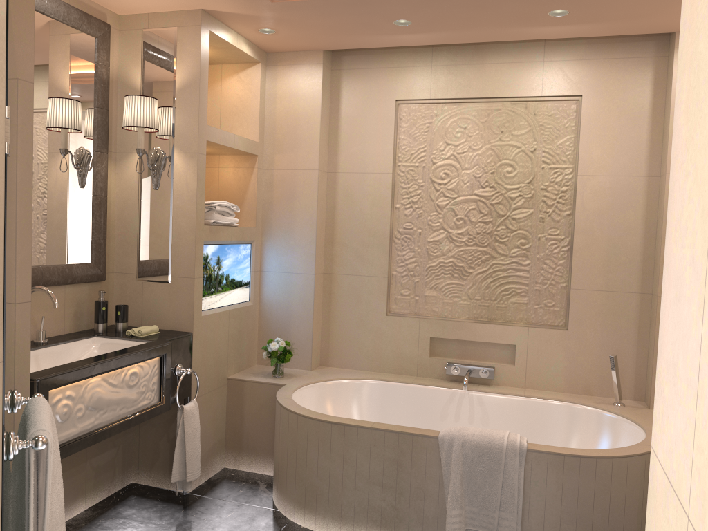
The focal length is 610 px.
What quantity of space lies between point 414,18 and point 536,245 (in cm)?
143

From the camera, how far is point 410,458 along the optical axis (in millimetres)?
2706

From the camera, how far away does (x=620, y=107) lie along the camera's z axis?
337 centimetres

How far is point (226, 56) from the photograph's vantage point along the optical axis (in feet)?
11.9

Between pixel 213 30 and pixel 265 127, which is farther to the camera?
pixel 265 127

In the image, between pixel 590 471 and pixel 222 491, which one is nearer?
pixel 590 471

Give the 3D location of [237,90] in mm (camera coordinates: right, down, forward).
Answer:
(-722, -1082, 3800)

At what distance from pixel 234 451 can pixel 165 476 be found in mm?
432

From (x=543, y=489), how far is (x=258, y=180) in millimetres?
2364

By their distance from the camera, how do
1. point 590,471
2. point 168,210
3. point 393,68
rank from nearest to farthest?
point 590,471 < point 168,210 < point 393,68

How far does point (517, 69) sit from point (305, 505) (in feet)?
8.58

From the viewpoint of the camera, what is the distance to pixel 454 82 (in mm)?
3626

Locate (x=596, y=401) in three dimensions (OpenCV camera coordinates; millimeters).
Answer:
(1328, 744, 3359)

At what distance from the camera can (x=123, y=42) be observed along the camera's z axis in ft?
10.6

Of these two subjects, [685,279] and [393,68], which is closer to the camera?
[685,279]

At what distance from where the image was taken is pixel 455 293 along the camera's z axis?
3.70 meters

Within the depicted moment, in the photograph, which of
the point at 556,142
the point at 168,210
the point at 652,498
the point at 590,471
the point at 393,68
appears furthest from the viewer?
the point at 393,68

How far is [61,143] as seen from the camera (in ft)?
9.42

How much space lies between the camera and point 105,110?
3.11m

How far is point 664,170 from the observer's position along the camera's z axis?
321cm

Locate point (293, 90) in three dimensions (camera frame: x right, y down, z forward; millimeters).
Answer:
(-372, -1078, 3769)

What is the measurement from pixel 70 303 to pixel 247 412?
1142 mm

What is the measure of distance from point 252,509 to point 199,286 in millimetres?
1159
